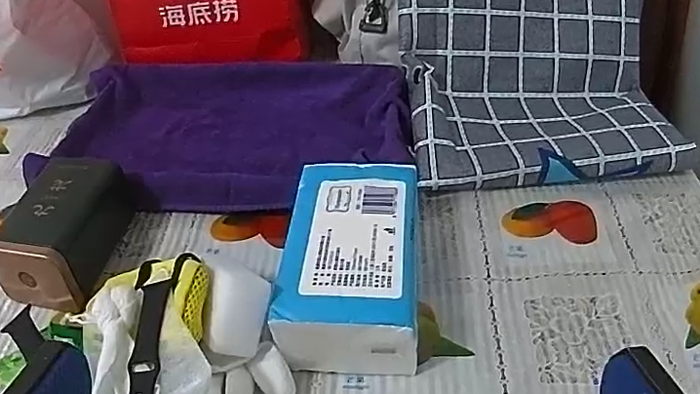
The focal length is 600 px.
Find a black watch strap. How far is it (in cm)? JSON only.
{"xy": [144, 342], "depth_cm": 35.3}
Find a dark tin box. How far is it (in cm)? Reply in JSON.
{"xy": [57, 230], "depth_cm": 41.9}
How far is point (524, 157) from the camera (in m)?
0.518
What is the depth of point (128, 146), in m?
0.606
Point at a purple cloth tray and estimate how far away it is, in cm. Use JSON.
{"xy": [237, 128], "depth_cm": 62.2}
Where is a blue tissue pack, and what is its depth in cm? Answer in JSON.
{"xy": [349, 264], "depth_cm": 38.5}
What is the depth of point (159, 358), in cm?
34.0
